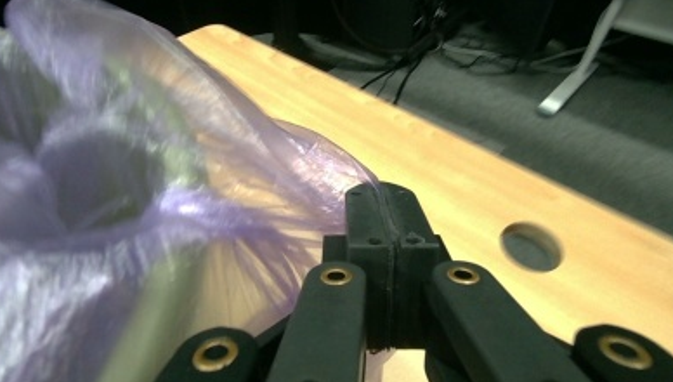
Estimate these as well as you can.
**Depth estimate for the surface at (476,160), please. I need it in metres.**
0.38 m

**Depth estimate for the surface at (493,270), please. I need it in metres.**
0.30 m

**Depth estimate for the surface at (601,165), please. I need it in metres.**
1.29 m

**Depth estimate for the surface at (437,181), please. I need it in metres.**
0.36 m

**Depth estimate for the surface at (368,51), please. I need it in metres.**
1.63 m

**Depth estimate for the surface at (588,47), please. I need it in metres.**
1.54 m

**Does the surface at (340,40) lie beyond 3 m of the camera? (yes/no)**
no

**dist the surface at (588,47) to the surface at (476,160), in metres?**
1.58 m

